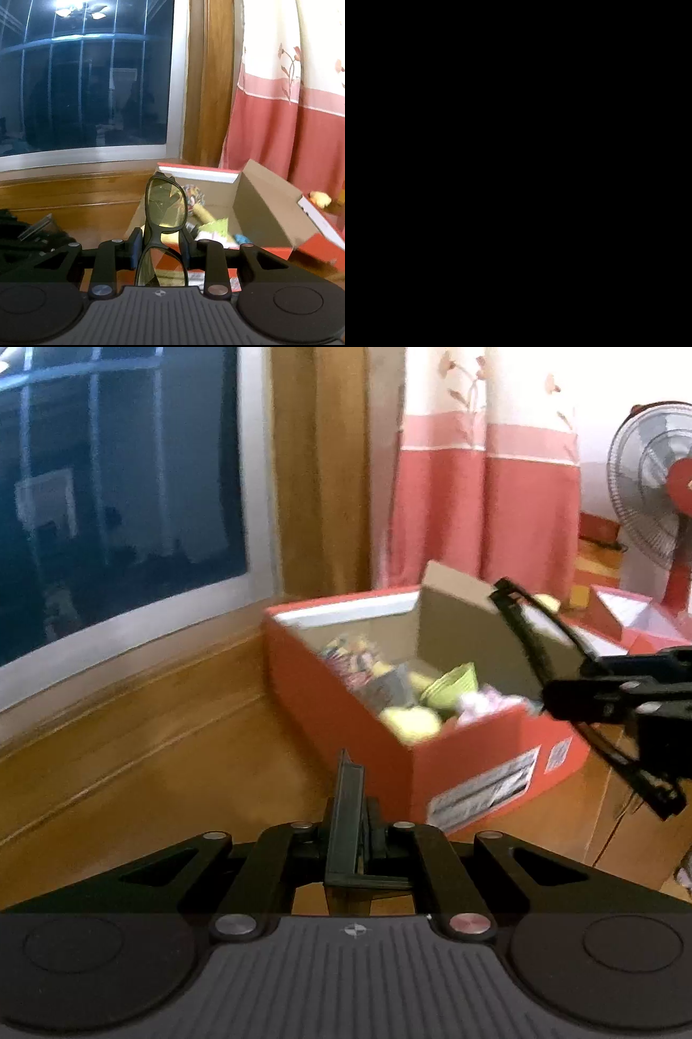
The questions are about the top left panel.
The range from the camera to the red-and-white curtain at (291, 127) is 546 millimetres.
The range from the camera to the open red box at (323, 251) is 226 millimetres.
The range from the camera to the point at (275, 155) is 597 millimetres.
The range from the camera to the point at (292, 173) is 645 millimetres.
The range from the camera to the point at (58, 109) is 501 millimetres.
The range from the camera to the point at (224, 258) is 77 millimetres.
